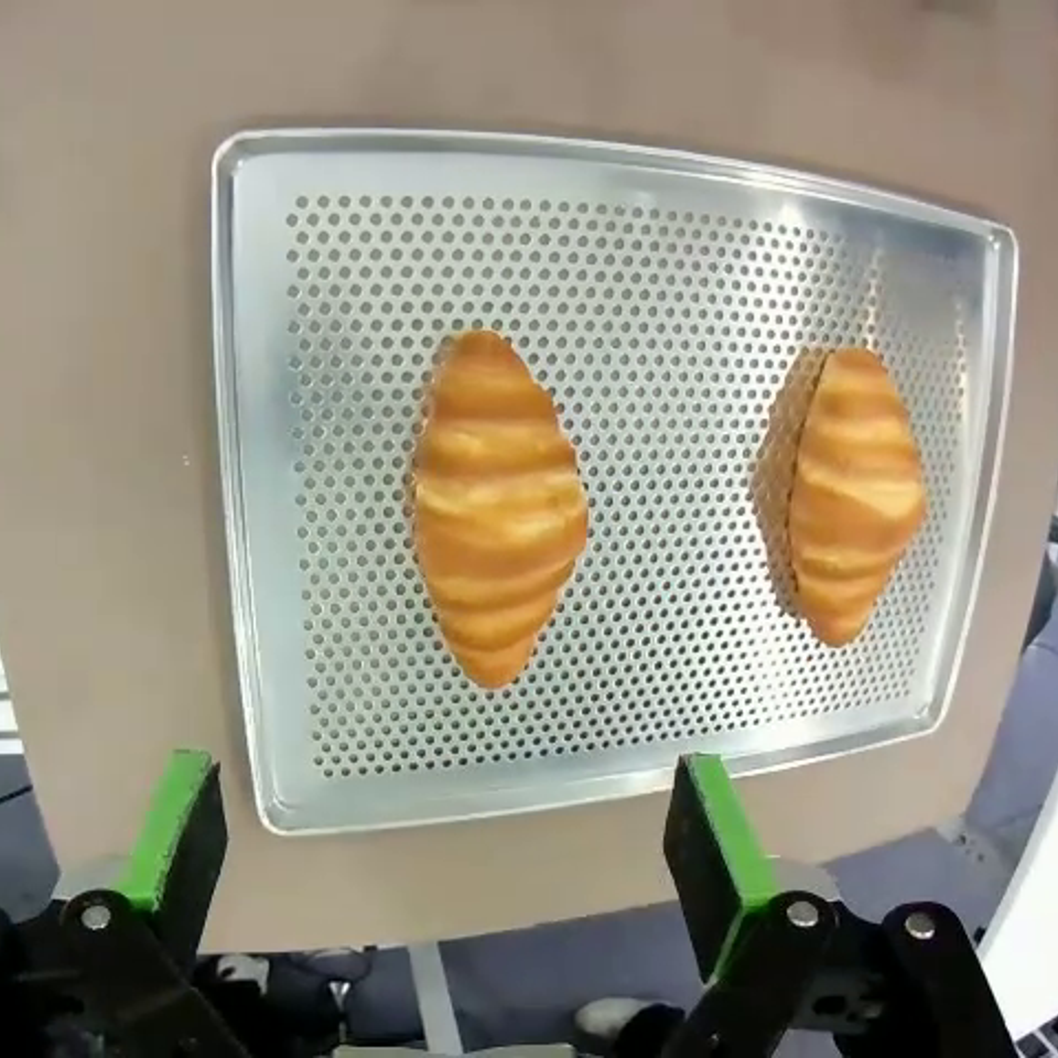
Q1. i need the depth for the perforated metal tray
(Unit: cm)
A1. About 32.0 cm.

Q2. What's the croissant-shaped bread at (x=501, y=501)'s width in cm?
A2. About 6.5 cm.

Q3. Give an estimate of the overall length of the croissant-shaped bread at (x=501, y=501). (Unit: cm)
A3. About 14.3 cm.

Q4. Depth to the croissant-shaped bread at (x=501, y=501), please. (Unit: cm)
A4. About 28.8 cm.

